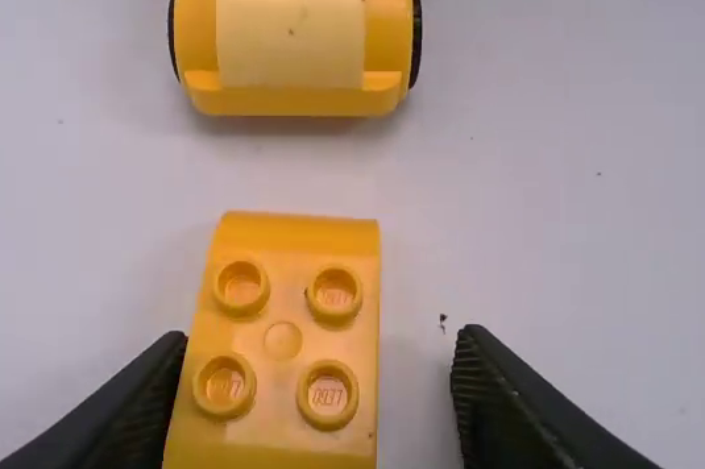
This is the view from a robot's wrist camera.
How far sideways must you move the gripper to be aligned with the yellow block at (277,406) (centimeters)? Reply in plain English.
Measured left/right from the fingertips, the yellow block at (277,406) sits 0.7cm left.
